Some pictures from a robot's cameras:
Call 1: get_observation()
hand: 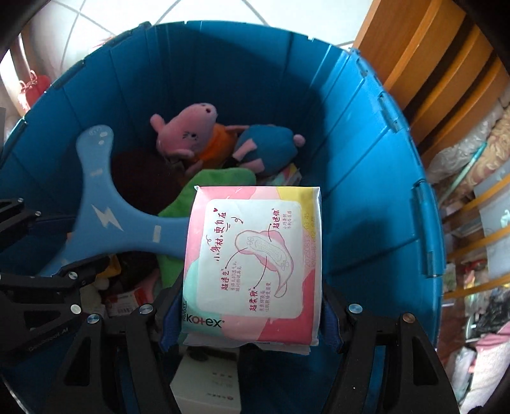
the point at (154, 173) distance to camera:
24.0 cm
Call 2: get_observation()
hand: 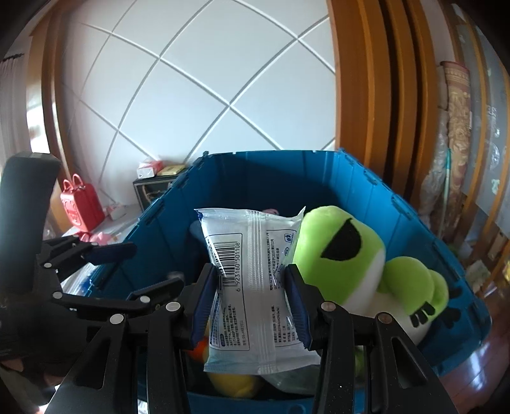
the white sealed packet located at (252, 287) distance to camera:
10.4 cm
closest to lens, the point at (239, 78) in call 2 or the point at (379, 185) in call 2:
the point at (379, 185) in call 2
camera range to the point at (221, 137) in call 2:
79.3 cm
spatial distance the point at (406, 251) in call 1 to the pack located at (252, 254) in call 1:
10.1 cm
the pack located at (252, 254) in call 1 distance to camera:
8.7 cm
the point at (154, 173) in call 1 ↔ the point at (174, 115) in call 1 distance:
25.4 cm
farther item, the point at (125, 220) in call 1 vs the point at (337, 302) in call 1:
the point at (125, 220) in call 1
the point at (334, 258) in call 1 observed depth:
18.1 cm
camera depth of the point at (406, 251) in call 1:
9.7 cm
